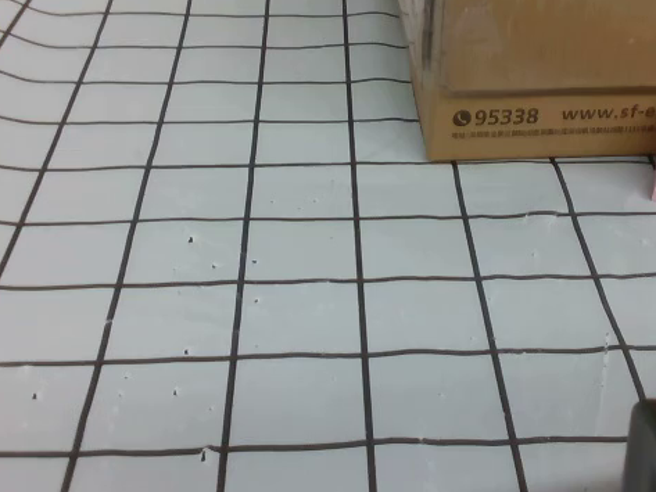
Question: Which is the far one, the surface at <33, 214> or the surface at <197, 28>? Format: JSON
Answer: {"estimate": "surface at <197, 28>"}

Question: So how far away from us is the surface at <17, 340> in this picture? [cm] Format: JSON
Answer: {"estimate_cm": 31.9}

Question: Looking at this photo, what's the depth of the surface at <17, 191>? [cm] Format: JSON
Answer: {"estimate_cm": 38.9}

